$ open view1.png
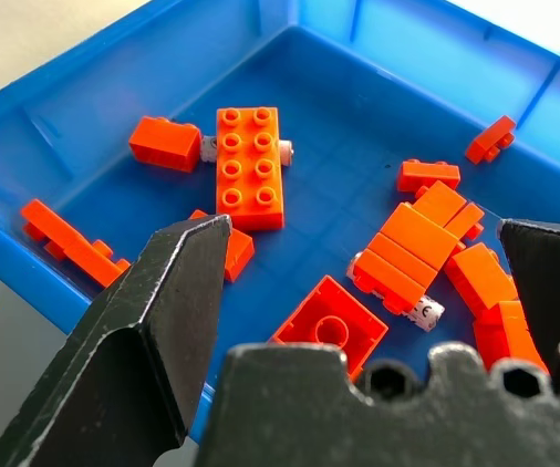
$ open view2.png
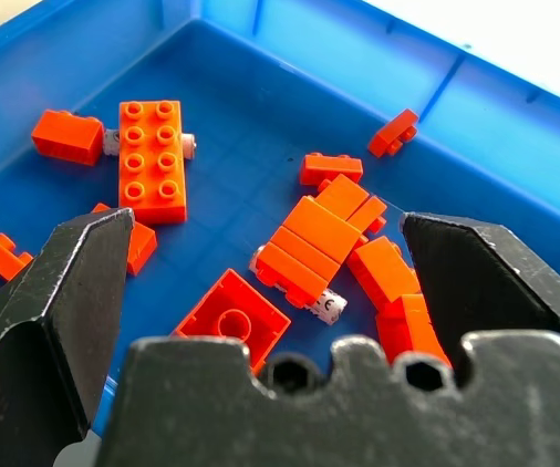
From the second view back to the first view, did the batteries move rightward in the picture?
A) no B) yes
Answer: B
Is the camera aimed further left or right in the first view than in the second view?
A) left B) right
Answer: A
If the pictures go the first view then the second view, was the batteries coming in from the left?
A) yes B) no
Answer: B
